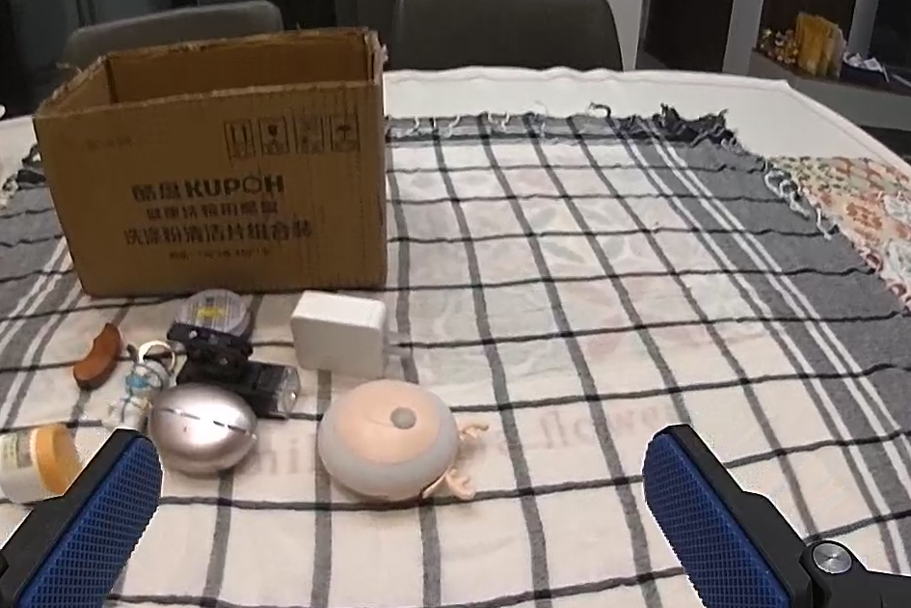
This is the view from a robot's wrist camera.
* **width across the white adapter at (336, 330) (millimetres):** 58
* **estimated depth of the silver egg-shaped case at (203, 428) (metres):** 0.287
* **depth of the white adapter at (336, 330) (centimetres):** 33.3
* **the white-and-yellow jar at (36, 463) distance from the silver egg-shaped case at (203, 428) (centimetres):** 9.4
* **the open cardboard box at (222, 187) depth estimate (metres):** 0.359
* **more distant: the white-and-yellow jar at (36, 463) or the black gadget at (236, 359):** black gadget
